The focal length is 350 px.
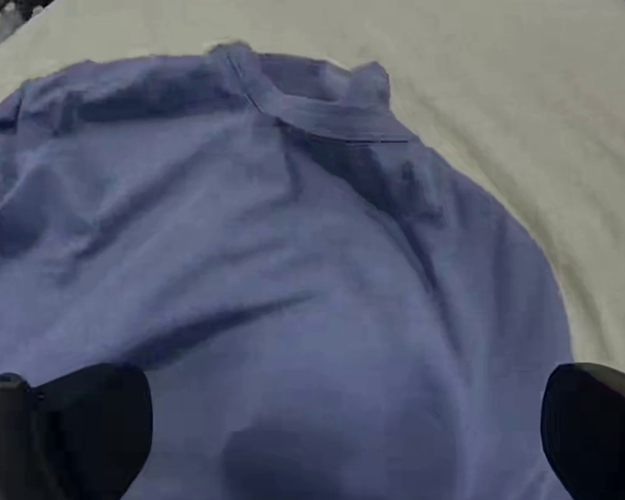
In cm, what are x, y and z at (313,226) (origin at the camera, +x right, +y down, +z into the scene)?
(0.0, -1.2, 17.2)

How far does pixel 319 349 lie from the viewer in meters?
0.148

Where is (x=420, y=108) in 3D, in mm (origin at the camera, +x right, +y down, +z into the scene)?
(71, -93, 213)

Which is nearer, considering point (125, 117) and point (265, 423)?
point (265, 423)

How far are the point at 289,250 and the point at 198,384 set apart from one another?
0.074m

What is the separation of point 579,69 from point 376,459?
1.192 ft

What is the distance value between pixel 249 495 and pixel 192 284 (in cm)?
9.6

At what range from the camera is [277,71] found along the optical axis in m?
0.203

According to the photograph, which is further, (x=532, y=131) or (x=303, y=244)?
(x=532, y=131)

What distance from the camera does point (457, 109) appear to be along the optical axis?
21.2 cm

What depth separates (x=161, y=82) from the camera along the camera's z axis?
0.196 metres

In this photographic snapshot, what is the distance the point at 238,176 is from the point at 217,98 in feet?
0.201

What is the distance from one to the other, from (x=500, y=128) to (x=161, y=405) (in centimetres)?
24.5

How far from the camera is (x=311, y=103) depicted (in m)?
0.186

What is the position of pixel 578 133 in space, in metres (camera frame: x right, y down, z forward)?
(0.198, -0.081, 0.202)

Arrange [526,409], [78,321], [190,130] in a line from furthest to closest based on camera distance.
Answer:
[190,130]
[78,321]
[526,409]

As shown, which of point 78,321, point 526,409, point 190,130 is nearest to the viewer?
point 526,409

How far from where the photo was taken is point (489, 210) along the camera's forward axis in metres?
0.165

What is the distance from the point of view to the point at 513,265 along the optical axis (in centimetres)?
15.8

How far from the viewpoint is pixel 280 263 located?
164 mm

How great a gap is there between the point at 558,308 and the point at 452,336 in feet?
0.194

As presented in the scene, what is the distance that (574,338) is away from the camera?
0.463ft

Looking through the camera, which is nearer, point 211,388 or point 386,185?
point 211,388
